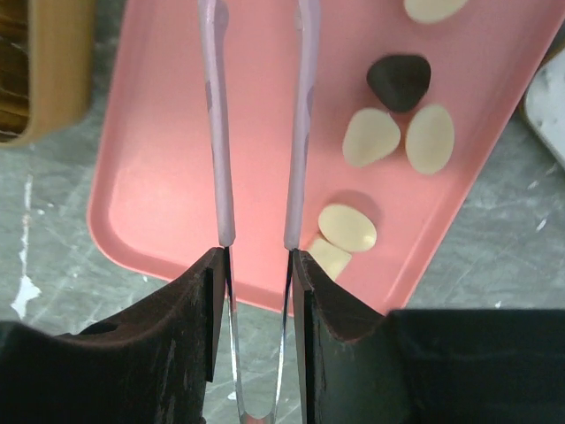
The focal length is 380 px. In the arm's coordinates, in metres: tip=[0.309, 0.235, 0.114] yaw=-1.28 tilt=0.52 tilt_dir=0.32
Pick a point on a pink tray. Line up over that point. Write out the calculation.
Pink tray: at (151, 209)
Where the gripper would land: (269, 184)
Offset right in the image ≈ -0.078 m
Offset up in the image ≈ -0.017 m
Image right, in the arm's axes = (cos(yaw), sin(yaw)) = (cos(-1.28), sin(-1.28)) = (0.287, -0.958)
Image up, in the arm's axes = (-sin(yaw), cos(yaw)) = (0.958, 0.287)
Move = offset right × image right + offset up × image up = -0.078 × (0.287, -0.958) + (-0.017) × (0.958, 0.287) = (-0.039, 0.070) m
New position = tip + move = (0.309, 0.235) + (-0.039, 0.070) = (0.270, 0.305) m
Length of the move = √((-0.039)² + 0.070²) = 0.080 m
Lined up before the move (within 0.02 m)? 0.080 ≥ 0.02, so no
